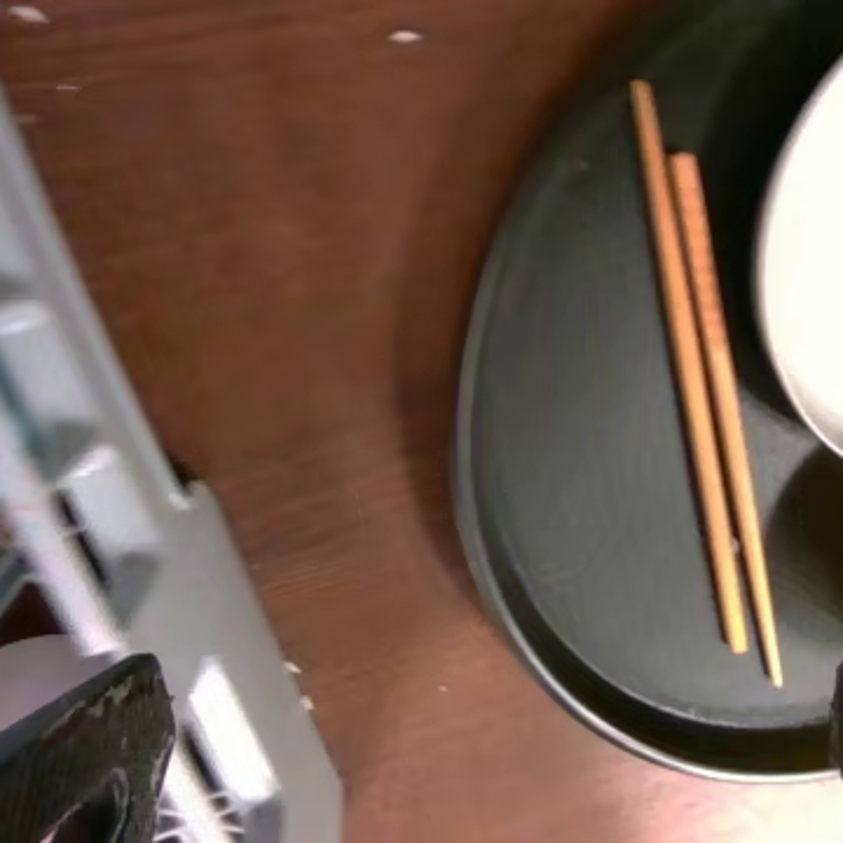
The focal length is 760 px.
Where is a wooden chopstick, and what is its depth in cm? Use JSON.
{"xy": [649, 132], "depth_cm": 26.5}
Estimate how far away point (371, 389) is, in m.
0.277
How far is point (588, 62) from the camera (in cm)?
26.2
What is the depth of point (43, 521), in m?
0.164
